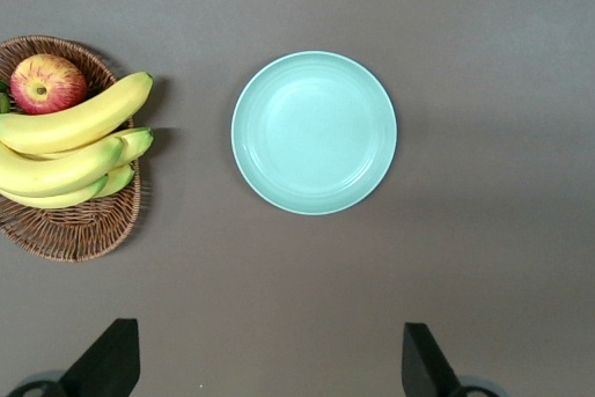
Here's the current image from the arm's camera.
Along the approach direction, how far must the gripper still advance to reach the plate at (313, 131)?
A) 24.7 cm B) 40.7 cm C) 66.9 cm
B) 40.7 cm

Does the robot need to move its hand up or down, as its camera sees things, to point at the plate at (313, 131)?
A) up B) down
A) up

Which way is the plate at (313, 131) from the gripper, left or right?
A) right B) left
A) right

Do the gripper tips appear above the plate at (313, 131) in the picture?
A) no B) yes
A) no

